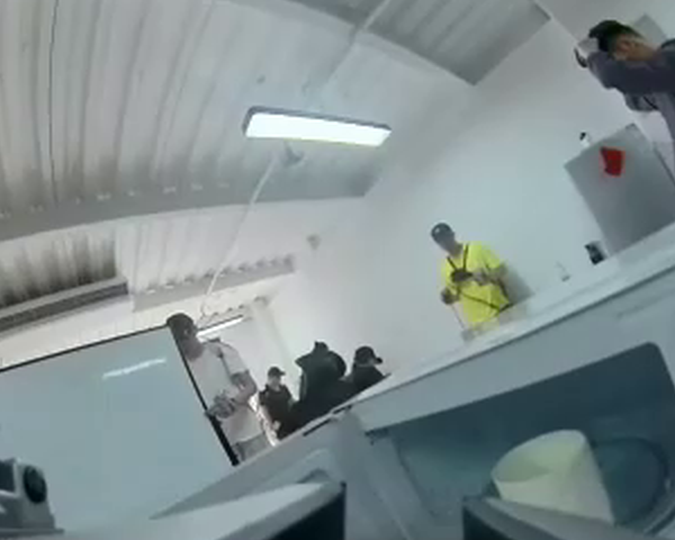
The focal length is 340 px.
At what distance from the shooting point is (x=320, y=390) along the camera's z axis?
1436mm

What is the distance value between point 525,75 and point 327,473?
314.1 centimetres

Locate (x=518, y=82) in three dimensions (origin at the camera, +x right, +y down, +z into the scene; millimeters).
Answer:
(1413, -1614, 2419)

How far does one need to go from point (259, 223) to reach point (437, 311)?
7.156 ft

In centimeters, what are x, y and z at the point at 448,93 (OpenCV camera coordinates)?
(96.7, -167.4, 292.0)

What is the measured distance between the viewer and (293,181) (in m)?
3.392

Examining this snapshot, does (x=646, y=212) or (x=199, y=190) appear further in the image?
(x=199, y=190)

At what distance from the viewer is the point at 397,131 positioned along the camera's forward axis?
3246 millimetres

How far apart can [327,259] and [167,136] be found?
104.02 inches

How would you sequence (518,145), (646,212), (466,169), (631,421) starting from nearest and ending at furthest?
1. (631,421)
2. (646,212)
3. (518,145)
4. (466,169)

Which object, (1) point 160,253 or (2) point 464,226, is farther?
(1) point 160,253

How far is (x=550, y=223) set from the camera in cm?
233.9

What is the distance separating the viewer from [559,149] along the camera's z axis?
2229mm

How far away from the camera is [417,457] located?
13.21 inches

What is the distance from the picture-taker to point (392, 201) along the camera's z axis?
3589mm

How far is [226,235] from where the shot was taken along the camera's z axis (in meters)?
3.770

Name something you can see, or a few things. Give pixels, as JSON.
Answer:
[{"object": "cup", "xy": [550, 473]}]

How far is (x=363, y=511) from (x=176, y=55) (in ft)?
7.367
